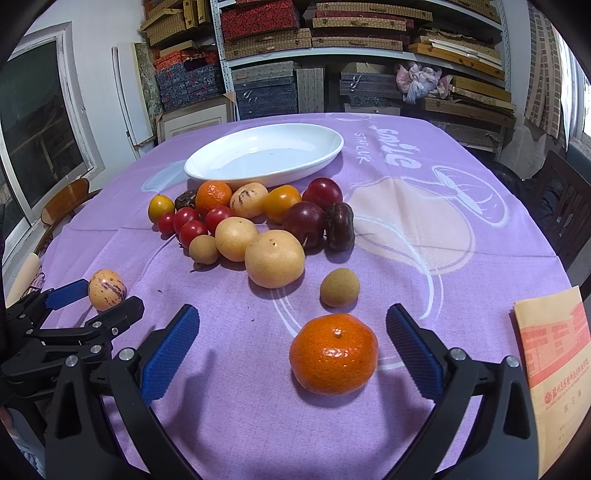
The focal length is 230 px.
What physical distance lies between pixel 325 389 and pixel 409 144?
0.465 metres

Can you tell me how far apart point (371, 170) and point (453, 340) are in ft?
0.819

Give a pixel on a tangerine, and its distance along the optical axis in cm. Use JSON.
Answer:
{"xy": [333, 353], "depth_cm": 9.5}

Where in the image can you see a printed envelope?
(554, 373)

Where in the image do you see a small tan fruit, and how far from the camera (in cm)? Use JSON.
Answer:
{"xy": [340, 287], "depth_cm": 14.8}

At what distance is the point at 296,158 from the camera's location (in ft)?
1.115

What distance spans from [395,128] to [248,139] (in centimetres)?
37.2

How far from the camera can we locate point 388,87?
1.018m

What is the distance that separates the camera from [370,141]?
40.2 centimetres

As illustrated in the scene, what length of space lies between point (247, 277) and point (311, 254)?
0.059 m

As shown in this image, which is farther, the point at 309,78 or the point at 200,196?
the point at 309,78

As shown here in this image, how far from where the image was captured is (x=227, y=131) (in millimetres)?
597

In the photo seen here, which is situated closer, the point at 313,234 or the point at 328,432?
the point at 328,432

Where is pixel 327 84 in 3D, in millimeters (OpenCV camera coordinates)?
(229, -1011, 1173)

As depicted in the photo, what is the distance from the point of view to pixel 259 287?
180 millimetres

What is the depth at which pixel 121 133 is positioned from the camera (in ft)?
3.488

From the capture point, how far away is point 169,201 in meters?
0.258

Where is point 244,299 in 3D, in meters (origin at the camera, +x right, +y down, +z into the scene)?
(-0.037, 0.044, 0.173)

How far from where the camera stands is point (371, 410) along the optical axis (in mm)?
101

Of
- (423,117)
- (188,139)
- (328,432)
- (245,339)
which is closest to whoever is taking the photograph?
(328,432)
